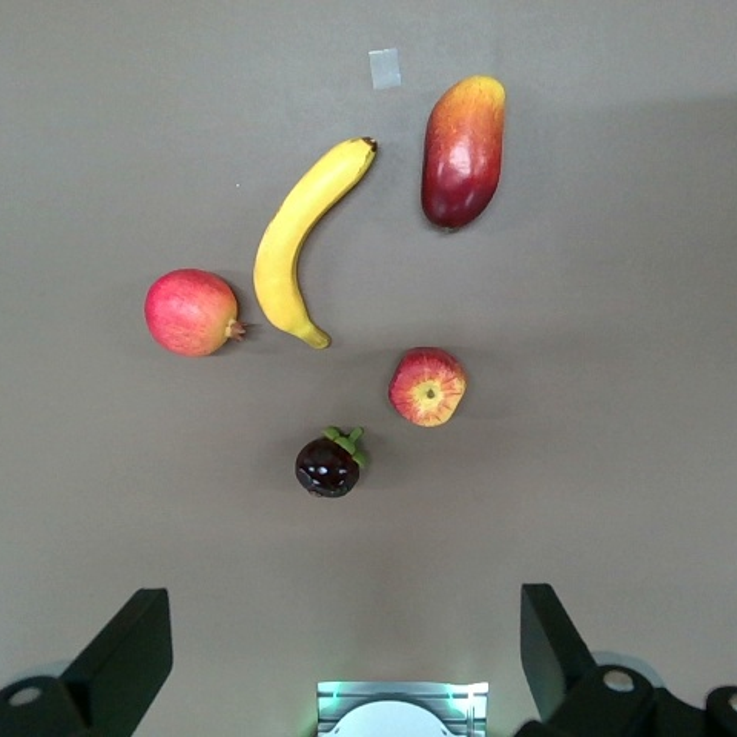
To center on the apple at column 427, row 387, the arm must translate right.
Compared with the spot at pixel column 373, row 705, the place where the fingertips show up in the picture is higher.
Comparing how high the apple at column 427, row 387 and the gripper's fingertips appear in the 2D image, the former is higher.
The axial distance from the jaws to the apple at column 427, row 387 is 358 mm.
